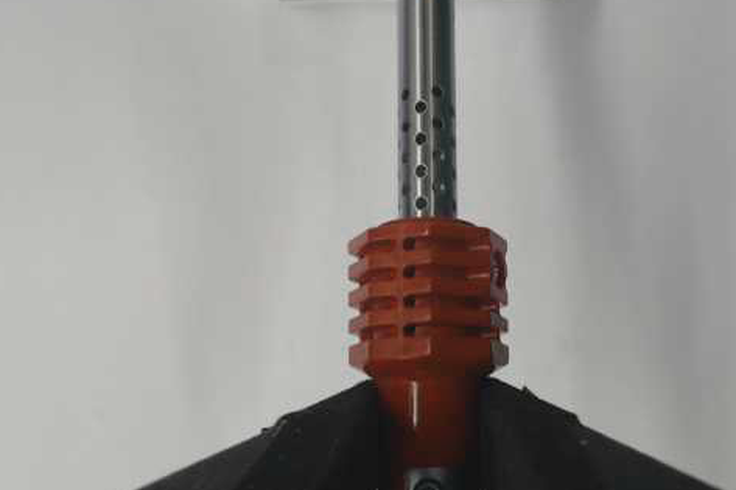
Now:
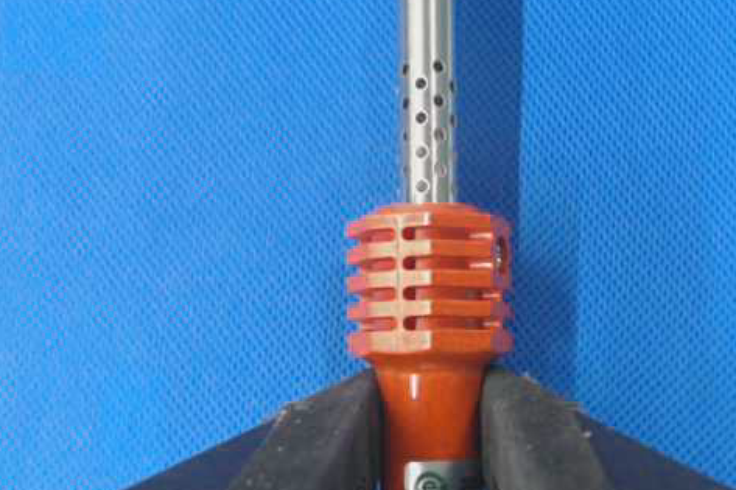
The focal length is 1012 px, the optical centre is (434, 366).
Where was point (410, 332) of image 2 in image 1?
moved
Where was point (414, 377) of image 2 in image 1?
moved
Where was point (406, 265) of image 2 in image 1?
moved
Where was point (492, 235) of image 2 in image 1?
moved
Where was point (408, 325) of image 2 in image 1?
moved
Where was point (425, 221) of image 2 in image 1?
moved
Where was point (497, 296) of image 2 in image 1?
moved
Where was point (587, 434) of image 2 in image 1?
on the gripper
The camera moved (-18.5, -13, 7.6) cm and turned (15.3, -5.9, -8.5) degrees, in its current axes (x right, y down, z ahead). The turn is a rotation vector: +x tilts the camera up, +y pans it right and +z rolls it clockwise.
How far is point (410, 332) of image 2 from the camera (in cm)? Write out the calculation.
Match in image 1: it moved, so can't triangulate
Depth: about 14.8 cm
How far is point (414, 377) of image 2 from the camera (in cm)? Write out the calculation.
Match in image 1: it moved, so can't triangulate
Depth: about 15.2 cm
